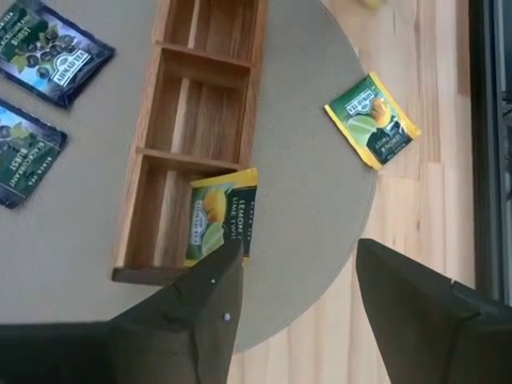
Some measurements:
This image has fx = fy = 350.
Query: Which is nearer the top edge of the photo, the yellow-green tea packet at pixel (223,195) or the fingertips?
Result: the yellow-green tea packet at pixel (223,195)
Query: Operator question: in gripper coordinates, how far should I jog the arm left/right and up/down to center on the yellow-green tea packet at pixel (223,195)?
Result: left 44 mm; down 28 mm
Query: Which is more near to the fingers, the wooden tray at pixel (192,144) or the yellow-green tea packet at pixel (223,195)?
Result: the yellow-green tea packet
